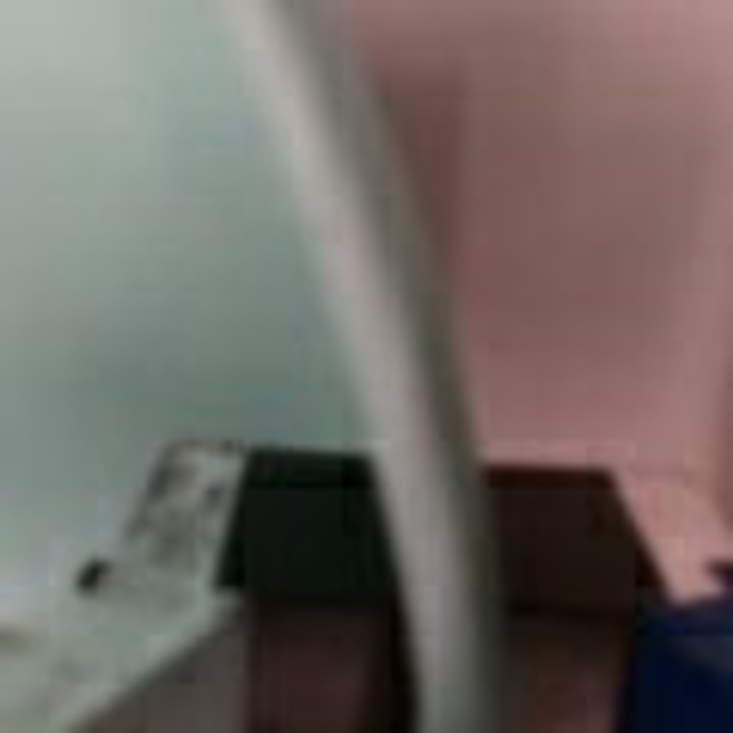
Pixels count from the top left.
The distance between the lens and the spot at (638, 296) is 22.5 cm.
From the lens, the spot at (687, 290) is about 22.2 cm away.
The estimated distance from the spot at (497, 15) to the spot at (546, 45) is 1.3 cm.
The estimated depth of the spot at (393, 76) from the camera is 21.9 cm.
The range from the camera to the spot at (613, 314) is 22.8 cm.
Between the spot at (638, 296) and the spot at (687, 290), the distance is 1.1 cm.
